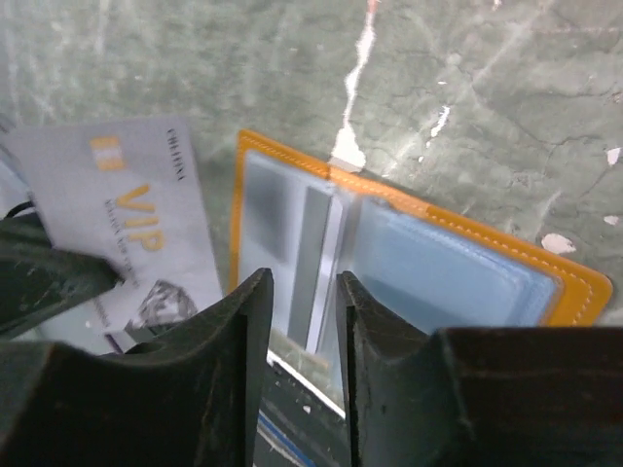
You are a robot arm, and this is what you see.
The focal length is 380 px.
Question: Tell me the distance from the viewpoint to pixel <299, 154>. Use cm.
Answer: approximately 17 cm

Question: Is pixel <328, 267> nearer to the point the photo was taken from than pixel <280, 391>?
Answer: yes

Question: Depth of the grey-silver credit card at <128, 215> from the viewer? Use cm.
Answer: approximately 14 cm

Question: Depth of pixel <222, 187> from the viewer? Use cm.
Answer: approximately 21 cm

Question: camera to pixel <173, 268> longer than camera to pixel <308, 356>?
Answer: no

